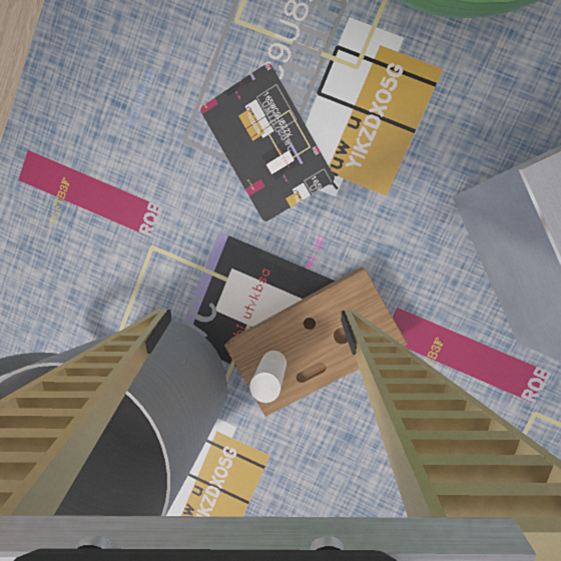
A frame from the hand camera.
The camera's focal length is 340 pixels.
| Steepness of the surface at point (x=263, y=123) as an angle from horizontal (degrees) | 0 |
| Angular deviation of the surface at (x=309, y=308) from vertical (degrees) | 89 |
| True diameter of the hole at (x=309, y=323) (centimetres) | 0.8 |
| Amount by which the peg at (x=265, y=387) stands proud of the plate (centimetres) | 3.9 |
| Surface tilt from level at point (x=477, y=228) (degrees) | 90 |
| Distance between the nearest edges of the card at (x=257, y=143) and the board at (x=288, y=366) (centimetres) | 5.6 |
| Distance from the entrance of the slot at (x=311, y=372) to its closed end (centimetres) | 0.5 |
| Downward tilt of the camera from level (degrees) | 83 |
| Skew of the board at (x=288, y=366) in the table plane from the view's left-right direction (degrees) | 30 |
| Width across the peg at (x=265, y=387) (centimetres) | 1.6 |
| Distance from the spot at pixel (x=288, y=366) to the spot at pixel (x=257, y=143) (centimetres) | 14.3 |
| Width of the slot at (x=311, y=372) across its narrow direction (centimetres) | 0.7 |
